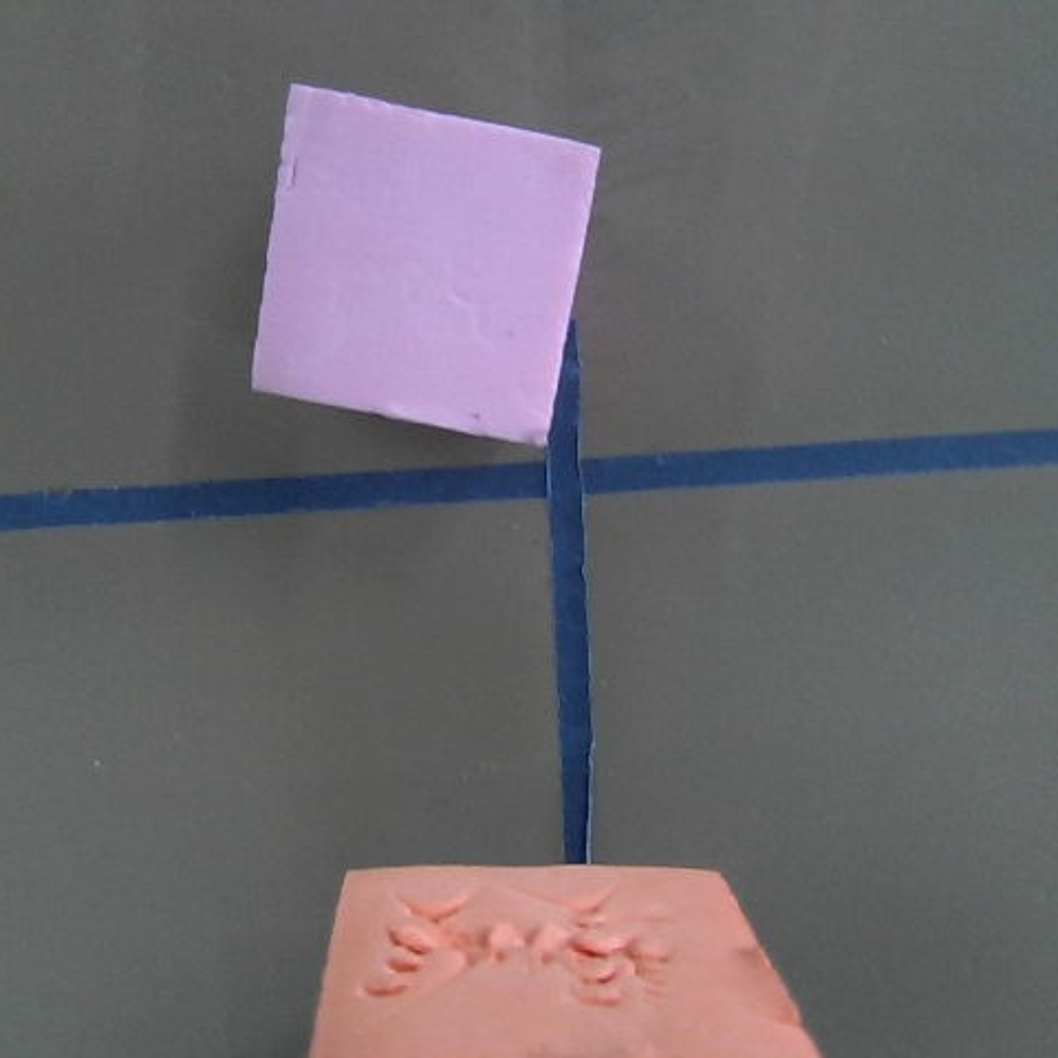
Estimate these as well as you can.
Question: With the gripper opened to 0.1m, will the pink block near (426, 236) fit between the fingers?
Answer: yes

Question: camera to the pink block near (426, 236) distance pls
Answer: Looks like 0.202m.

